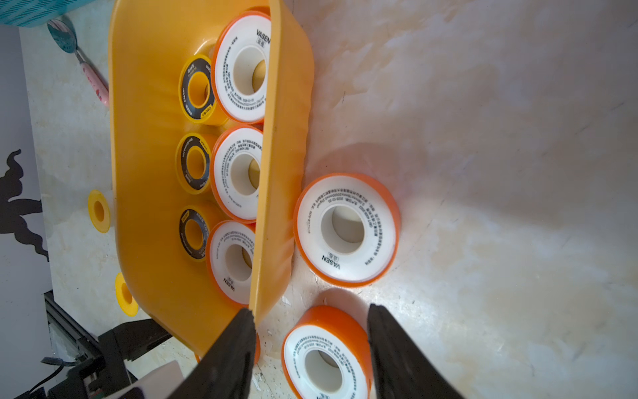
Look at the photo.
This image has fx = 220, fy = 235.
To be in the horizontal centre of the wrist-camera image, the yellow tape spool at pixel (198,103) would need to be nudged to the right.
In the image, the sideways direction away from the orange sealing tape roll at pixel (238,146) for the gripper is right.
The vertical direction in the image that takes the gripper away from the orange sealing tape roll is down.
